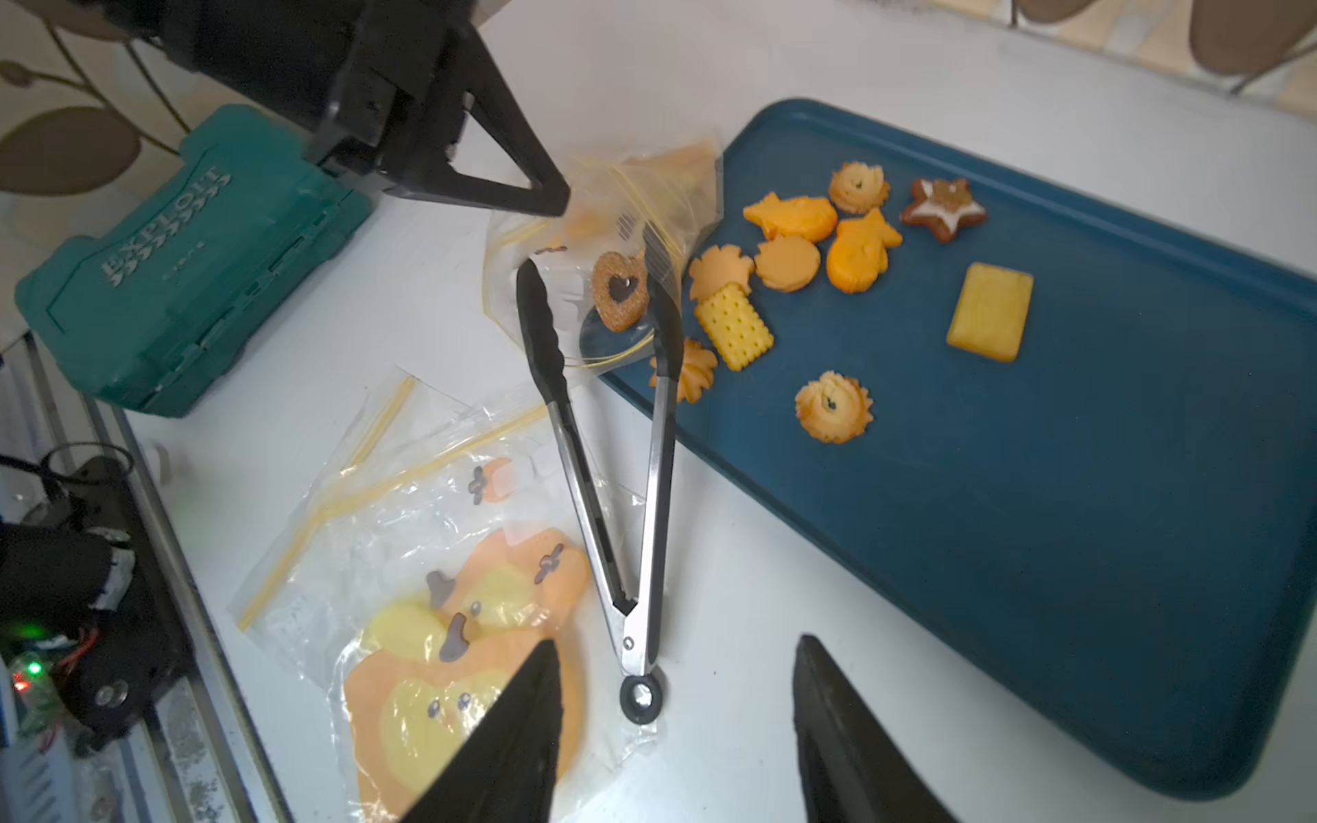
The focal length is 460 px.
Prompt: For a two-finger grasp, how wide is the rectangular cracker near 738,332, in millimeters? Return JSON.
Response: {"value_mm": 34}

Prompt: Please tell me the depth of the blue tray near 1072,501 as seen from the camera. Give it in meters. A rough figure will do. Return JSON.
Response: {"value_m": 0.24}

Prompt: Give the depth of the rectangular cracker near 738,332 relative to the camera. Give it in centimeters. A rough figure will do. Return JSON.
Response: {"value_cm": 30}

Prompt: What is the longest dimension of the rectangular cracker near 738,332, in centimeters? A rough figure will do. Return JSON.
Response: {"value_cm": 5}

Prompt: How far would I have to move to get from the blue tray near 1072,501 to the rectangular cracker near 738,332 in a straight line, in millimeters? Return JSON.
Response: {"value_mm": 197}

